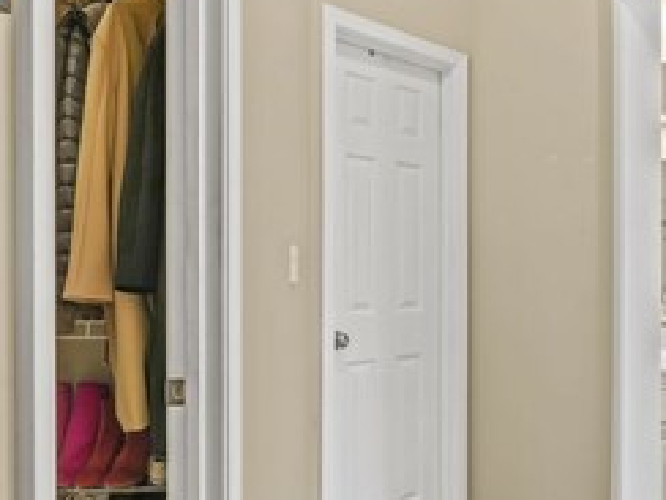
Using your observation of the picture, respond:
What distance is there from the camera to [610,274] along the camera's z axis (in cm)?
269

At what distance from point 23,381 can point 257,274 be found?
112cm

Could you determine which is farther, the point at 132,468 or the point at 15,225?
the point at 132,468

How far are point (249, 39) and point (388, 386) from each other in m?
1.72

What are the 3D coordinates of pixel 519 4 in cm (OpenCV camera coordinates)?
(80, -103, 332)

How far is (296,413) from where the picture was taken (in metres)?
2.54

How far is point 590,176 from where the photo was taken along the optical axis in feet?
9.65

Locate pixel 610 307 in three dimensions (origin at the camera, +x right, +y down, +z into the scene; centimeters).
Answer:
(100, 21, 272)

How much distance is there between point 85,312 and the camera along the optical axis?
236cm

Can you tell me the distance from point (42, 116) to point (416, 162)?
254 cm

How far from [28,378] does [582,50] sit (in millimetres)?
2612

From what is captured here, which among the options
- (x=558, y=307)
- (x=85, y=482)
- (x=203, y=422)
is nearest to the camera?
(x=203, y=422)

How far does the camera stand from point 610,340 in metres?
2.72

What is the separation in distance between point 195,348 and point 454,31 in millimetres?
2201

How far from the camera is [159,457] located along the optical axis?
218cm

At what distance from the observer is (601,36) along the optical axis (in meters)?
2.86

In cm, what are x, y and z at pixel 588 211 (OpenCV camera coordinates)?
(99, -15, 295)

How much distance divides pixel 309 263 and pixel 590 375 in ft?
3.72

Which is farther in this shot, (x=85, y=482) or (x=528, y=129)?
(x=528, y=129)

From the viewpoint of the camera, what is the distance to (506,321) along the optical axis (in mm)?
3325

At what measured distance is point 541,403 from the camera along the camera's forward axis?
3147mm

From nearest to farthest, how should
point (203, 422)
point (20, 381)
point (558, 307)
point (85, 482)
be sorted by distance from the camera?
point (20, 381), point (203, 422), point (85, 482), point (558, 307)

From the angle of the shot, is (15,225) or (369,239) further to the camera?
(369,239)
